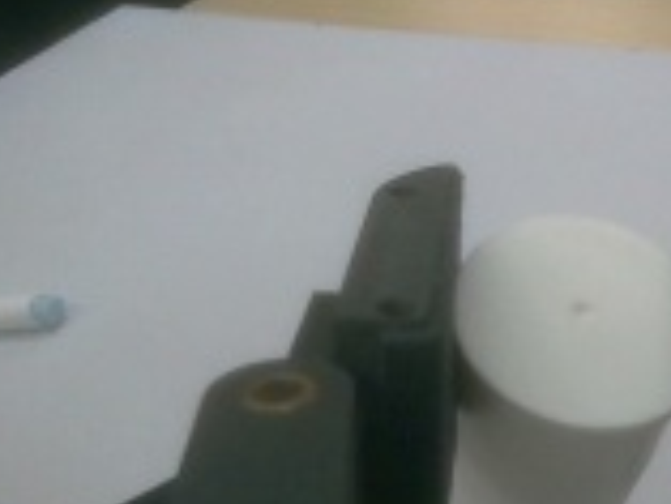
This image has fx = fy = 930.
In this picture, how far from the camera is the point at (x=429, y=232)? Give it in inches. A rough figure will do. 3 in
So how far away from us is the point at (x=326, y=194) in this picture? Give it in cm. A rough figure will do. 38 cm
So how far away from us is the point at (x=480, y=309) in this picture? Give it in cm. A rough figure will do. 9 cm
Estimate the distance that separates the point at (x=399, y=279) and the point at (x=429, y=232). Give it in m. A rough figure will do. 0.01 m
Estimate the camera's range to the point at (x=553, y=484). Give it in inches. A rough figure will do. 3 in
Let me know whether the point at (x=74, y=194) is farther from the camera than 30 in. no
